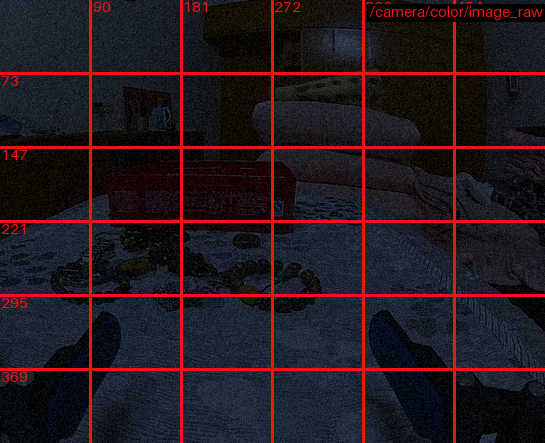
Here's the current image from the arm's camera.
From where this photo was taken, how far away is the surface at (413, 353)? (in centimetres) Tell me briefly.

I'd estimate 8.1 centimetres.

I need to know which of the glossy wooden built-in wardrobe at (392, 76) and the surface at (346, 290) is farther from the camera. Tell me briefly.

The glossy wooden built-in wardrobe at (392, 76) sits farther back.

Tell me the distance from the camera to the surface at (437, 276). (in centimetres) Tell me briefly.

Approximately 26.0 centimetres.

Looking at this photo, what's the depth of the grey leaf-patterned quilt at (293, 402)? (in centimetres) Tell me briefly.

Maybe 11.7 centimetres.

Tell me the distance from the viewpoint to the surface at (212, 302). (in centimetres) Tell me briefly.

Roughly 20.9 centimetres from the viewpoint.

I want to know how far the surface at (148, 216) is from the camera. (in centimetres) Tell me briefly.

Roughly 36.2 centimetres from the viewpoint.

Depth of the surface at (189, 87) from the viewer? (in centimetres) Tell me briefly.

Estimated at 340.5 centimetres.

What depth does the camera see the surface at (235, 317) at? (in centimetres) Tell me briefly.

Estimated at 19.1 centimetres.

